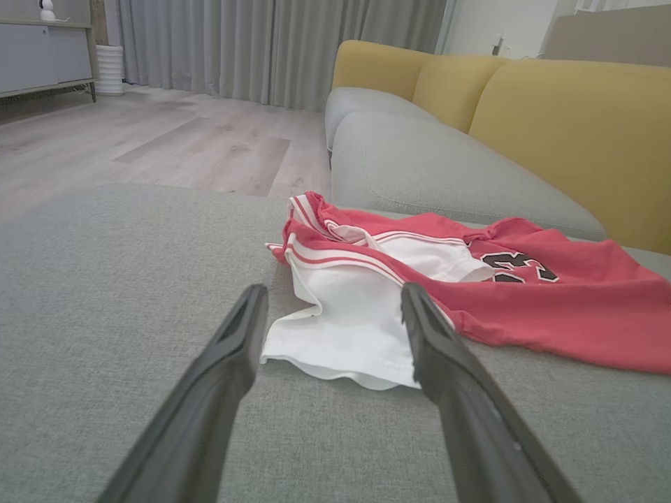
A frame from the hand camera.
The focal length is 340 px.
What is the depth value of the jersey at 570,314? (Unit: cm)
About 30.3 cm from the camera.
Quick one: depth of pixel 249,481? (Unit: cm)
16.5 cm from the camera.
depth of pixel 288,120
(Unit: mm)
Estimated at 2955 mm.
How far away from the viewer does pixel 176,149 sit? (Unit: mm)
It's about 1800 mm away.
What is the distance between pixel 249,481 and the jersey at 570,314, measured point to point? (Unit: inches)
Estimated: 11.7 in.
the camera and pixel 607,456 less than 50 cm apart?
Yes
